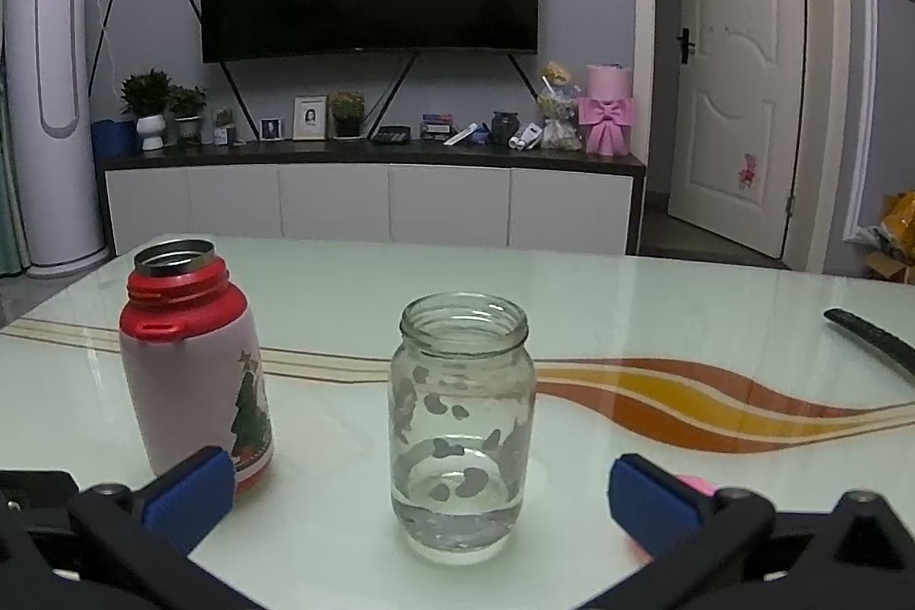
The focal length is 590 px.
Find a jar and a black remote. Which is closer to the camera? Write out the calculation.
Jar: pixel (462, 372), depth: about 22.8 cm
Black remote: pixel (909, 358), depth: about 39.2 cm
Compare the depths: 22.8 < 39.2
Answer: jar
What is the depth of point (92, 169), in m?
1.96
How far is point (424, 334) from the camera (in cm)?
23.5
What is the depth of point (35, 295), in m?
1.82
